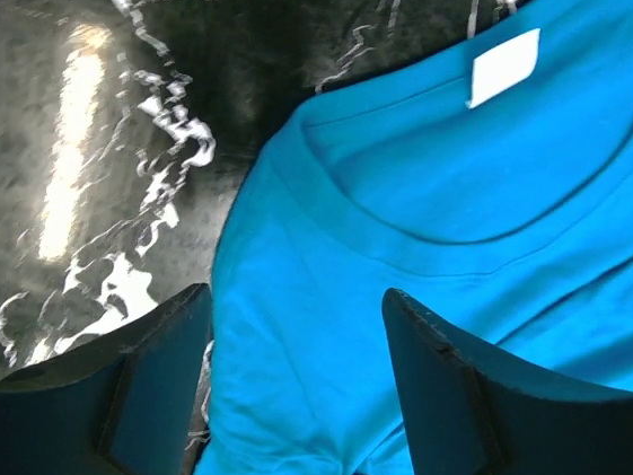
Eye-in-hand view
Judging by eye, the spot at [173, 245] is 0.181 meters from the camera.
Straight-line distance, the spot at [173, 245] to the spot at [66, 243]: 0.041 meters.
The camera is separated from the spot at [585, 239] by 0.229 meters.
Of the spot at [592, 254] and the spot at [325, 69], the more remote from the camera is the spot at [592, 254].
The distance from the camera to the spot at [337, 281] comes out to 0.203 meters.
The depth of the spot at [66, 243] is 0.169 meters.
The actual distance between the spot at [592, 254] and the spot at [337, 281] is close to 0.140 meters.
